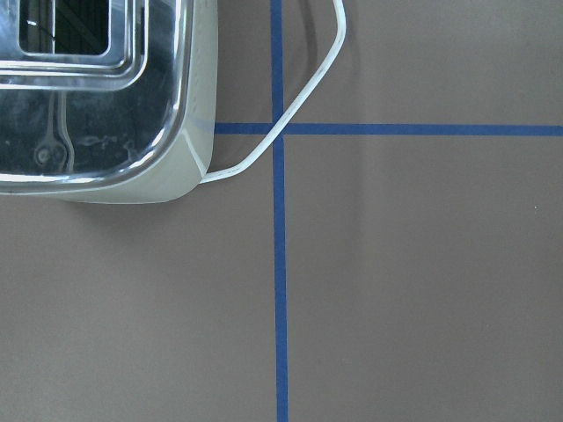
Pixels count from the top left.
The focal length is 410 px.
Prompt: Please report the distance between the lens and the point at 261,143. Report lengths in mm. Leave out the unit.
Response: 357

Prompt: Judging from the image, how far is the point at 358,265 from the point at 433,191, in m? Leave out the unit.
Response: 0.097

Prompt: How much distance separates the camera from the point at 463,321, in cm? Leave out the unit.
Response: 37.8

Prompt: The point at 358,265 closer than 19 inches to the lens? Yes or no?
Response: yes

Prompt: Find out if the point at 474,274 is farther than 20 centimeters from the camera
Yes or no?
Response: yes

